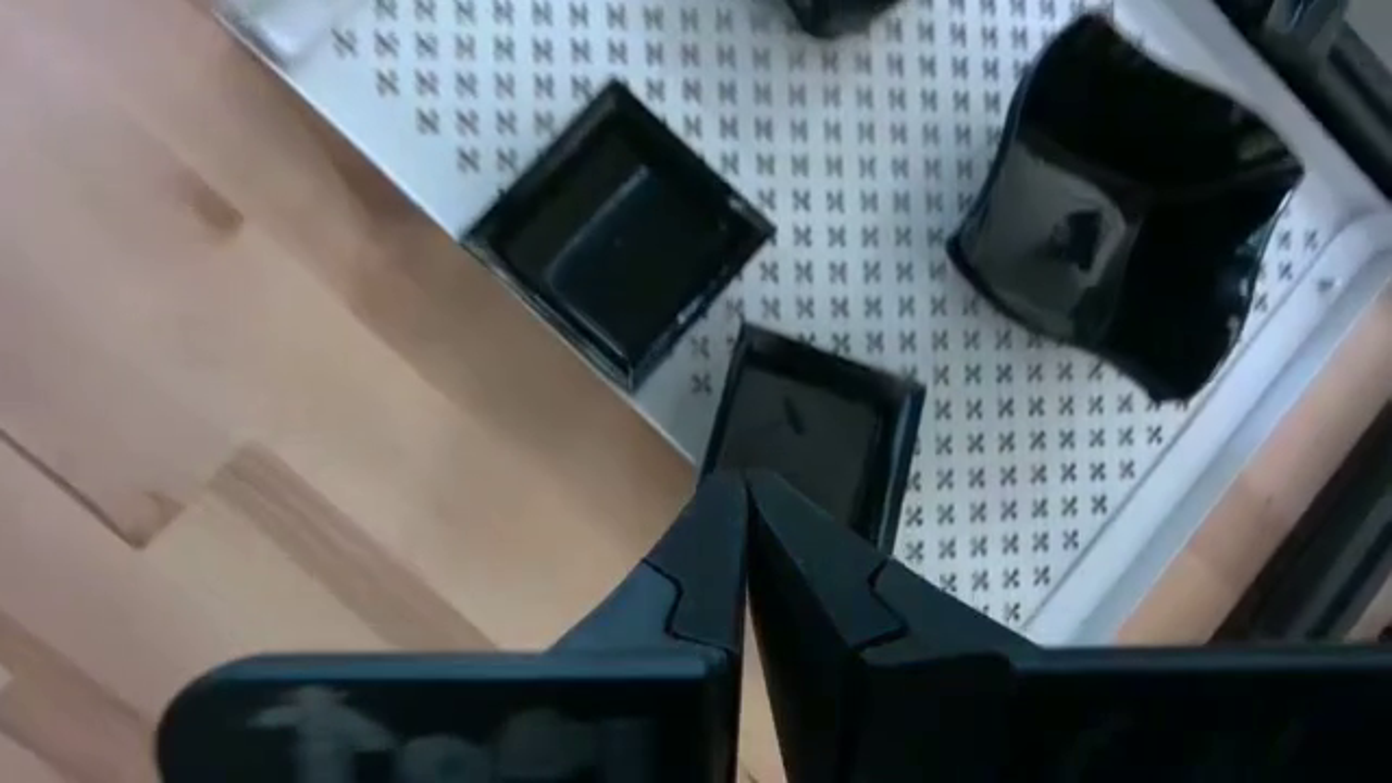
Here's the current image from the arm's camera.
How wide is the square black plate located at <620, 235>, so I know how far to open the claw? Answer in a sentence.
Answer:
The real width of the square black plate located at <620, 235> is roughly 61 mm.
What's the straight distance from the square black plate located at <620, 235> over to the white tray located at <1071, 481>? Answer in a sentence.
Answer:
Measured in 3D, the distance from the square black plate located at <620, 235> to the white tray located at <1071, 481> is 167 mm.
